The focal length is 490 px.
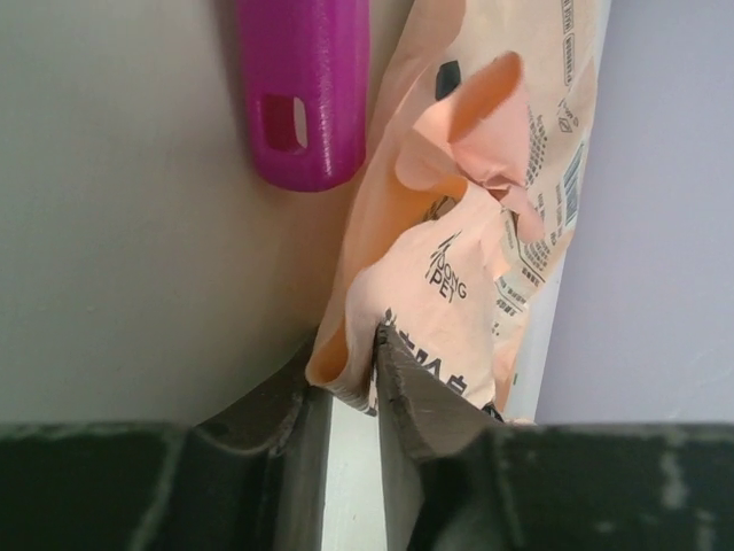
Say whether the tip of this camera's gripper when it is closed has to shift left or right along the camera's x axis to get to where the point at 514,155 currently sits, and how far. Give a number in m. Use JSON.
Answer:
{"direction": "right", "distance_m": 0.059}

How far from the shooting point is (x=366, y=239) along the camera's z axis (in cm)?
14.0

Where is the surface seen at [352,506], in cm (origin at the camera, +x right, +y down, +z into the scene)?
(-0.6, 9.1, 19.3)

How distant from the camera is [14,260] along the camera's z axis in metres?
0.071

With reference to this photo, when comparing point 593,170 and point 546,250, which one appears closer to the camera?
point 546,250

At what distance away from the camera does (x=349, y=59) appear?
9.5cm

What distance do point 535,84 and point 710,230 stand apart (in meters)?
0.552

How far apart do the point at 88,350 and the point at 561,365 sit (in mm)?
710

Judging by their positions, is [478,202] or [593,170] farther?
[593,170]

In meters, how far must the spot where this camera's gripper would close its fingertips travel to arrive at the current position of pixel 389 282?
0.020

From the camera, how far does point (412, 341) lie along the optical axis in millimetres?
168

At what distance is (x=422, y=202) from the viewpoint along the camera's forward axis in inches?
6.15

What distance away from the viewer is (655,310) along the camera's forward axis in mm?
652

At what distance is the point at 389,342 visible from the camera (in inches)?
5.02

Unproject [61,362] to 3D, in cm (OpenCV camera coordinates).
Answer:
(-5.1, 1.4, 8.0)

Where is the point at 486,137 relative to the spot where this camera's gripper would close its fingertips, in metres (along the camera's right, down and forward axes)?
(0.044, -0.065, 0.017)

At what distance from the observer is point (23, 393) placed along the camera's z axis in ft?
0.248

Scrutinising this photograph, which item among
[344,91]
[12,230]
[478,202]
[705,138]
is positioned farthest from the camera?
[705,138]

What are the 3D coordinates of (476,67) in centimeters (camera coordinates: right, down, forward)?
(3.6, -6.9, 16.3)

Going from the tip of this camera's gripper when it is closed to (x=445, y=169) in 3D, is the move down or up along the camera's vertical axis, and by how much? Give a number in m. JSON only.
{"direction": "up", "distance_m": 0.052}

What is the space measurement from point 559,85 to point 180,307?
0.656ft

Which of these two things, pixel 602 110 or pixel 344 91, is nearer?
pixel 344 91

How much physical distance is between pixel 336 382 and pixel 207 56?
7.5 cm

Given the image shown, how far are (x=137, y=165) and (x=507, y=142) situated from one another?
0.431 feet

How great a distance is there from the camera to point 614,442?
0.109 ft

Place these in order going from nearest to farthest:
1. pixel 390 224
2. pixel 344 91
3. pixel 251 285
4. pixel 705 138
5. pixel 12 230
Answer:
pixel 12 230
pixel 344 91
pixel 251 285
pixel 390 224
pixel 705 138

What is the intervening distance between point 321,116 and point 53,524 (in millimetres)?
82
